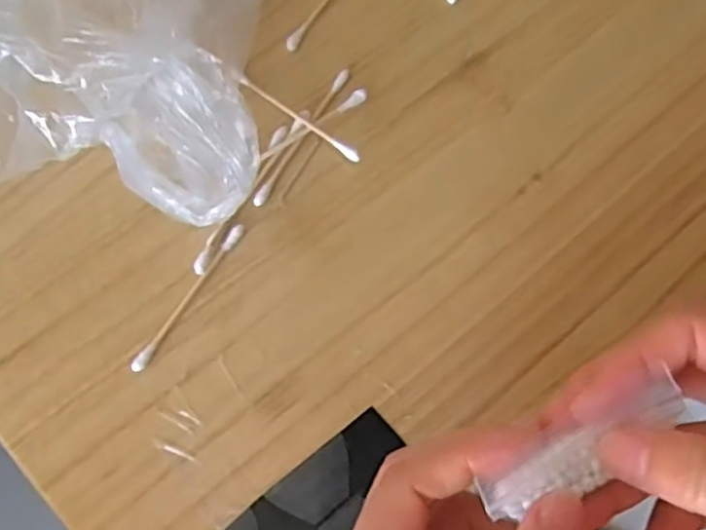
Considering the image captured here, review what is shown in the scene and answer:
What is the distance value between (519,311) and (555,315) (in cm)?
1.5

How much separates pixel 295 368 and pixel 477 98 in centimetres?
14.2

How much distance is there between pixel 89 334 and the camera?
0.289m

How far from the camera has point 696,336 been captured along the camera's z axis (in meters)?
0.207

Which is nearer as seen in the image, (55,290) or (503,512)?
(503,512)

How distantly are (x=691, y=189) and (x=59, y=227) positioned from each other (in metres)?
0.272

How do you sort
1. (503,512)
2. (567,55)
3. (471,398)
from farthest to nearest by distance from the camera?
(567,55)
(471,398)
(503,512)

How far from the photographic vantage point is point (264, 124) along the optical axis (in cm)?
30.4

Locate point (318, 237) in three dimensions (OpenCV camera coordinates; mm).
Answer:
(-15, -12, 299)

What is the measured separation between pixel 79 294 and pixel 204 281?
5.3 centimetres

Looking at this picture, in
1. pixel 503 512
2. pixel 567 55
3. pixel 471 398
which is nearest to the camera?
pixel 503 512

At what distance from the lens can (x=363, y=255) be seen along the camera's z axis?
0.299 meters

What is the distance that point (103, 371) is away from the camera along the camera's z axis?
0.286m

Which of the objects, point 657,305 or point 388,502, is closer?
point 388,502

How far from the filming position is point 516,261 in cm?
29.6

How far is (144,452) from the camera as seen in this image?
0.917 ft

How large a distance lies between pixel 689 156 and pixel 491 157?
0.088 m

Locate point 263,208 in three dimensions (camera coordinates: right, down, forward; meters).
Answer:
(-0.038, -0.024, 0.298)

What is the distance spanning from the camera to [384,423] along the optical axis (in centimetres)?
28.3

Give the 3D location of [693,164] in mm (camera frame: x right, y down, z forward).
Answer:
(149, -44, 306)

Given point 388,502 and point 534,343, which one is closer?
point 388,502

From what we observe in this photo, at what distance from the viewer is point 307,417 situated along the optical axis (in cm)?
28.4

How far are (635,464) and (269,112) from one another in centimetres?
19.9
